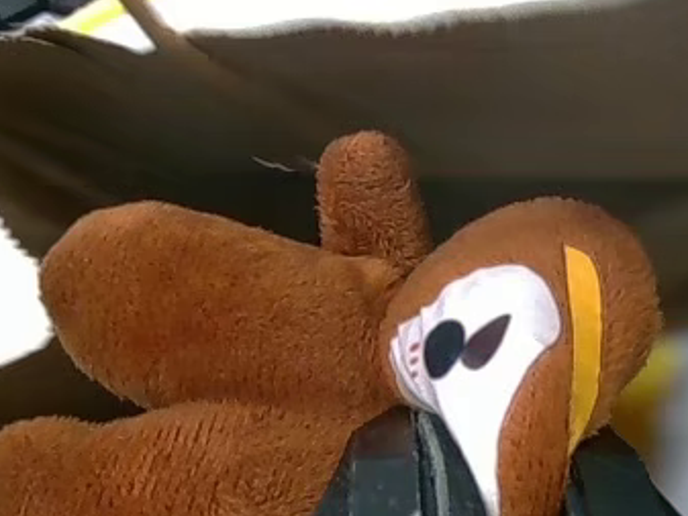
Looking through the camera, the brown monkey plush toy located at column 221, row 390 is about 11.5 cm away.
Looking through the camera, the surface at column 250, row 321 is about 11.5 cm away.
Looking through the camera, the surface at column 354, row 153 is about 14.2 cm away.
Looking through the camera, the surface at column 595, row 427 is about 7.5 cm away.
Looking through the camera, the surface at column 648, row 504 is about 6.6 cm away.
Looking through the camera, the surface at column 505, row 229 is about 9.7 cm away.
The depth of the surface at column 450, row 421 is 7.9 cm.
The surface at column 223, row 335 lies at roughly 11.5 cm from the camera.
